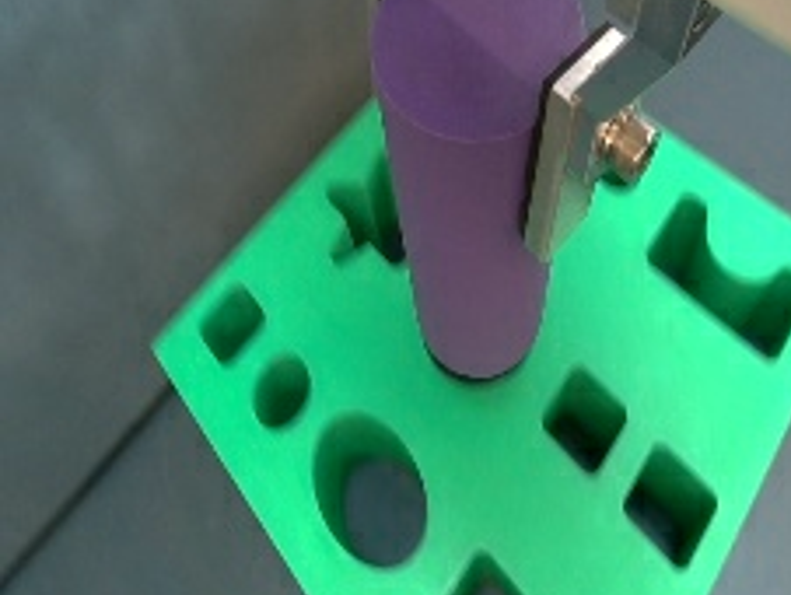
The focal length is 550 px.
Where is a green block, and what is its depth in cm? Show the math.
Position in the image: (603, 484)
Opposite edges: (221, 269), (743, 523)
Apparent size = √((743 − 221)² + (523 − 269)²) = 581 px
Actual size ≈ 23.8 cm
Distance = focal length × actual size / apparent size = 550 × 23.8 / 581 = 22.5 cm
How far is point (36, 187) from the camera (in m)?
0.257
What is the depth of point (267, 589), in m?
0.253
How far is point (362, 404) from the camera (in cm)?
23.2
